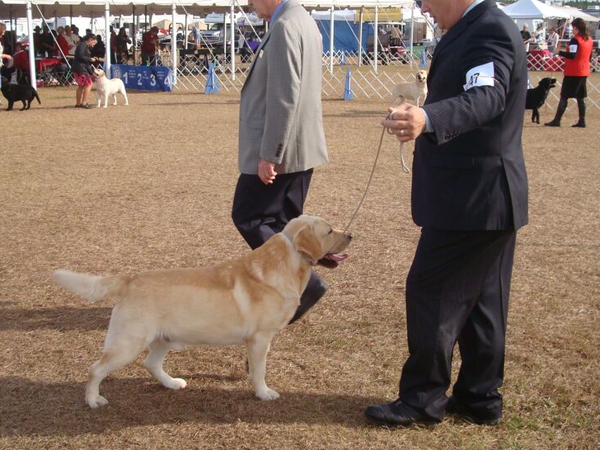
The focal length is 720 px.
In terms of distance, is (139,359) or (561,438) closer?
(561,438)

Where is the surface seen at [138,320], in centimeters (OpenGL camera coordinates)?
(-77, -45, -340)

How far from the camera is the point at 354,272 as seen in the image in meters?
5.80

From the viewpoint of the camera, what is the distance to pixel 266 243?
3657mm

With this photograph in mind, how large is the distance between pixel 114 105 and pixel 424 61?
2108cm

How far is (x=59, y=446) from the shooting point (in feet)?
10.8

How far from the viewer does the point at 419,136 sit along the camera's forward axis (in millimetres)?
3022

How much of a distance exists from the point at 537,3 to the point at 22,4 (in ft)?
93.3

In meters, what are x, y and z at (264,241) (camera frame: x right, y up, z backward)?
(-0.21, -0.09, -4.18)

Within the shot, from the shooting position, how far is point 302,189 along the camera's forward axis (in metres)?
4.32

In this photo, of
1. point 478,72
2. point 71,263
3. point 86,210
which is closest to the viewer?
point 478,72

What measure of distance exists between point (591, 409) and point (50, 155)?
9575 mm

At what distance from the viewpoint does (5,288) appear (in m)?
5.40

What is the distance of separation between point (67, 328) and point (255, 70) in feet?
6.90

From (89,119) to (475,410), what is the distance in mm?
13977

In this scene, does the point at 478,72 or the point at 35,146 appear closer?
the point at 478,72

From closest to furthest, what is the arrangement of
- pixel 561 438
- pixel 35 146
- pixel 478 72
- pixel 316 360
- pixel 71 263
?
pixel 478 72 < pixel 561 438 < pixel 316 360 < pixel 71 263 < pixel 35 146

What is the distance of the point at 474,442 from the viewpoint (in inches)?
131

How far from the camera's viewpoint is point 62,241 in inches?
259

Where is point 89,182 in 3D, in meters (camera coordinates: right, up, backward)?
(-2.73, 0.55, -9.23)

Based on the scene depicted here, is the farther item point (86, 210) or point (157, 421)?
point (86, 210)

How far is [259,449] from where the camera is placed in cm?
328

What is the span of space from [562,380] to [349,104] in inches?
637
